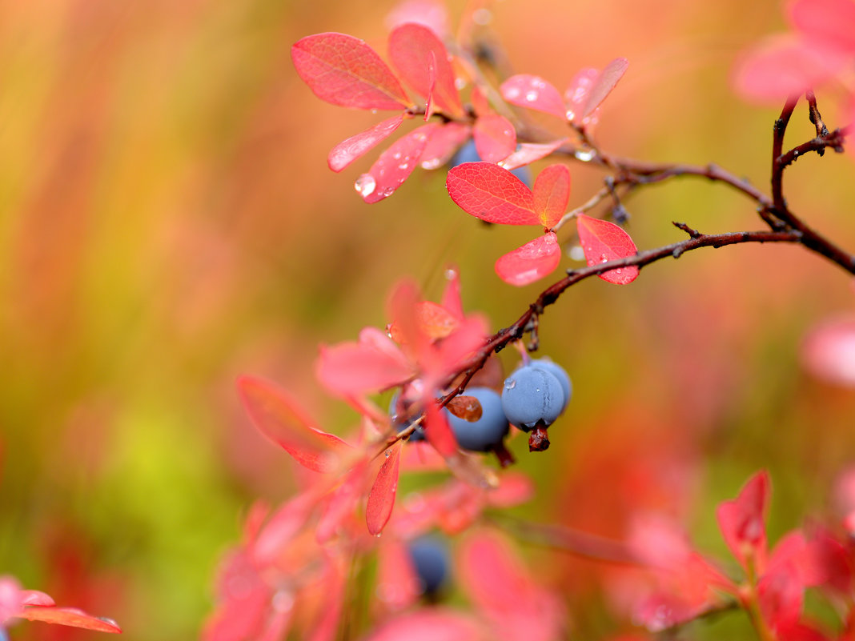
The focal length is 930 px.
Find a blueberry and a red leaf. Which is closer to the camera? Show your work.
Blueberry: at (475, 158), depth ≈ 11.6 cm
Red leaf: at (289, 425), depth ≈ 8.8 cm
Compare the depths: 8.8 < 11.6
Closer to the camera: red leaf
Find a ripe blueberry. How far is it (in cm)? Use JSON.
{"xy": [483, 425], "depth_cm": 9.9}
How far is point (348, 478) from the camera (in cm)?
8.4
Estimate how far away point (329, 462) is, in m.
0.087
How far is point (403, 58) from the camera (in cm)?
9.0
